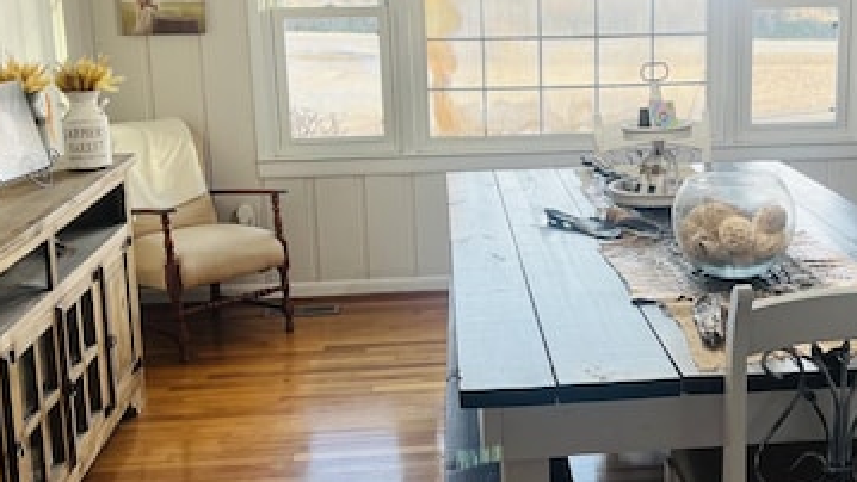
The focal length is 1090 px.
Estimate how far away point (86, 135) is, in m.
3.602
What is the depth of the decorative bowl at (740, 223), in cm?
248.4
